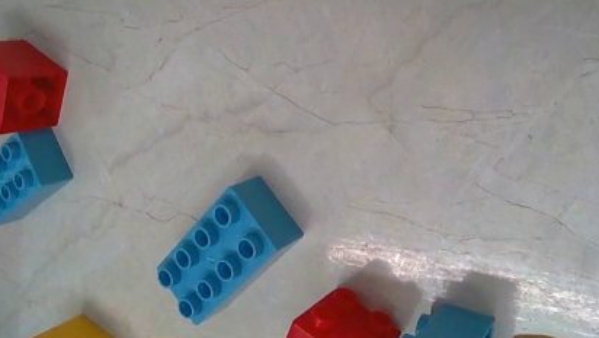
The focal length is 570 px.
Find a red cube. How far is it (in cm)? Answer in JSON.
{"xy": [10, 83], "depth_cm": 26.6}
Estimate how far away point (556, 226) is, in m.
0.181
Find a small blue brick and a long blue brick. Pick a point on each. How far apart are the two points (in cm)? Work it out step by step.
Small blue brick: pixel (15, 177), depth ~ 29.1 cm
Long blue brick: pixel (226, 246), depth ~ 23.0 cm
Difference in the image plane ~ 12.3 cm
Depth difference = 29.1 - 23.0 = 6.1 cm
Straight-line distance = sqrt(difference in the image plane**2 + depth difference**2) = sqrt(12.3**2 + 6.1**2) = 13.7 cm
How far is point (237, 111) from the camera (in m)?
0.238
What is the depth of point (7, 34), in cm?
30.9
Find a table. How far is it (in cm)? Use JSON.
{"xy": [575, 21], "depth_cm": 16.8}
